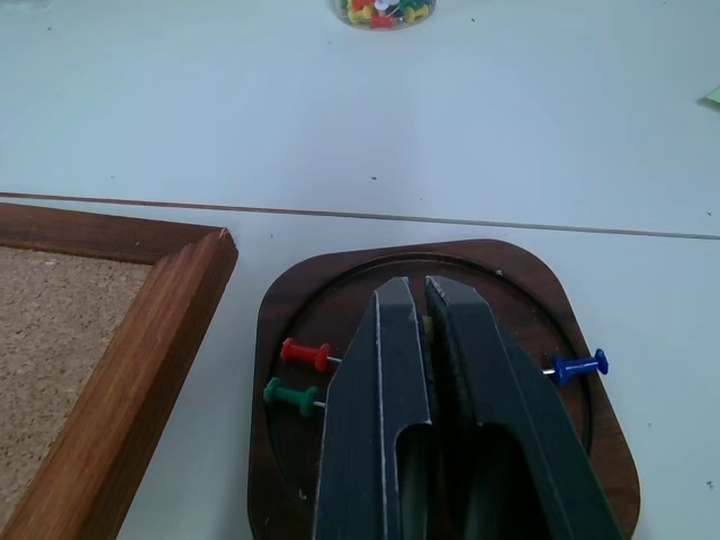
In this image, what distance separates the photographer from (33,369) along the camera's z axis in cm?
13.2

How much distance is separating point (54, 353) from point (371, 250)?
0.345 ft

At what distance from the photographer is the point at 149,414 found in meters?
0.120

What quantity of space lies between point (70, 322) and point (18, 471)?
4.5 centimetres

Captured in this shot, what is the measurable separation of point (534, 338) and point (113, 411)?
12.0 centimetres

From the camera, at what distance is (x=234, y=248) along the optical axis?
0.529 ft

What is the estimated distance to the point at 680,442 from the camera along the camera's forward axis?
11.8 cm

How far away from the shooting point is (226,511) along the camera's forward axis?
0.369 feet

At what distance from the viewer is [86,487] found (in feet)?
0.345

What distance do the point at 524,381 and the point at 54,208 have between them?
0.633 feet

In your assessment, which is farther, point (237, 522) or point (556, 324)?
point (556, 324)

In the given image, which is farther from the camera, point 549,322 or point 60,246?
point 60,246

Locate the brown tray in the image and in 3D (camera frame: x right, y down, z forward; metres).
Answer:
(327, 288), at (-0.008, 0.006, 0.145)

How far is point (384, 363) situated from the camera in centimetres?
6.6

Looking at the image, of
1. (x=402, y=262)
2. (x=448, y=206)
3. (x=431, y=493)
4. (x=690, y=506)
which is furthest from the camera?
(x=448, y=206)

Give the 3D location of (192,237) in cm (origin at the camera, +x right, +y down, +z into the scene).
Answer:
(-5.7, -1.1, 15.8)

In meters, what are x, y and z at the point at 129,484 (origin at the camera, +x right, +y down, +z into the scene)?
(-0.058, 0.056, 0.114)

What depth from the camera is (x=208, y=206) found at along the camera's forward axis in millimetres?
180
